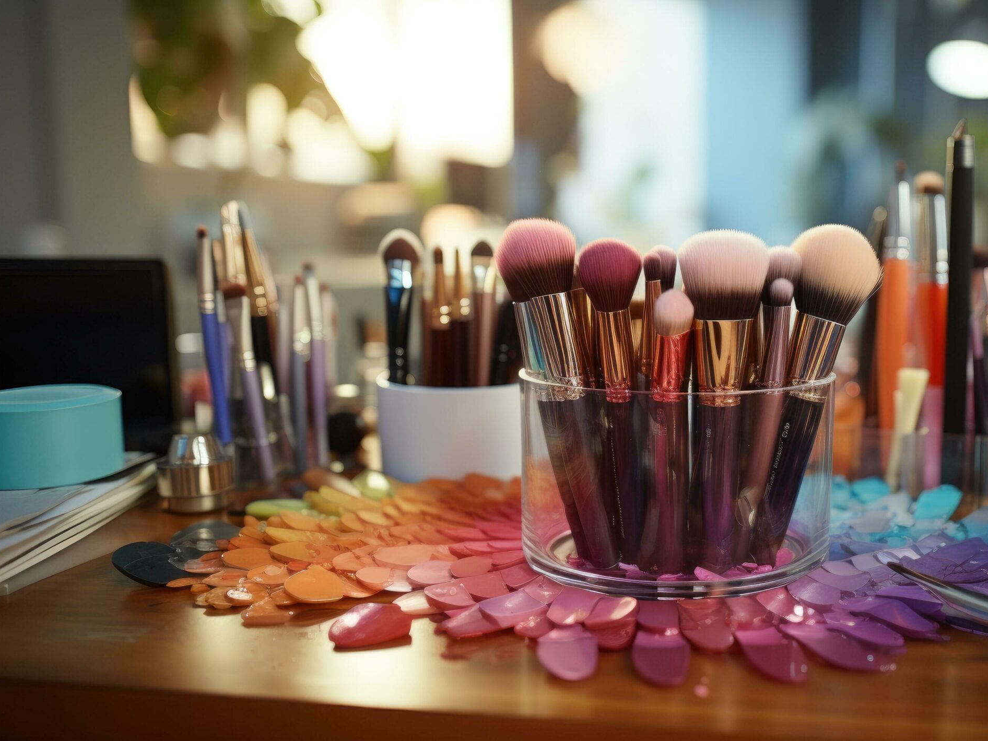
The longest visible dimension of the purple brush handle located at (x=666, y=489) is 0.076 metres.
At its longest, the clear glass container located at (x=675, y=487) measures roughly 0.136 metres.
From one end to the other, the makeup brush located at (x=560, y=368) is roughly 0.159 metres.
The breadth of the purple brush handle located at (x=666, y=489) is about 0.015 metres.
